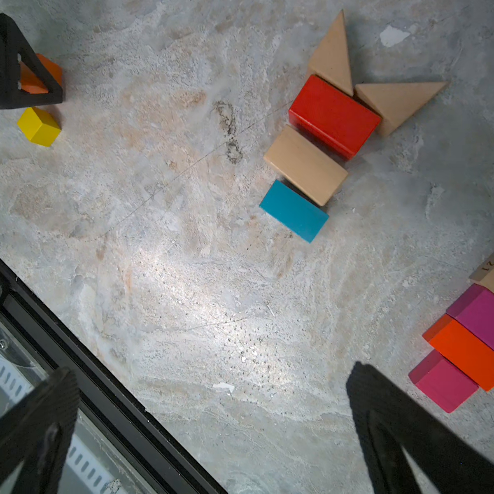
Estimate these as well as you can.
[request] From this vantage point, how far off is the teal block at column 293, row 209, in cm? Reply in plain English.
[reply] The teal block at column 293, row 209 is at a depth of 22.4 cm.
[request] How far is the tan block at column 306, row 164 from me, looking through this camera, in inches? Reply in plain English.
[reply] The tan block at column 306, row 164 lies at roughly 8.4 in from the camera.
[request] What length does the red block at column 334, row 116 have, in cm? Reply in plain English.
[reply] The longest measurement of the red block at column 334, row 116 is around 5.9 cm.
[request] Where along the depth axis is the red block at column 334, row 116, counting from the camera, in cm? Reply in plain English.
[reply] Relative to the camera, the red block at column 334, row 116 sits at a depth of 20.7 cm.
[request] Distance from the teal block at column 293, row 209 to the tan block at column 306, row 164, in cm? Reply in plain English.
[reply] The teal block at column 293, row 209 lies at a distance from the tan block at column 306, row 164 of about 3.3 cm.
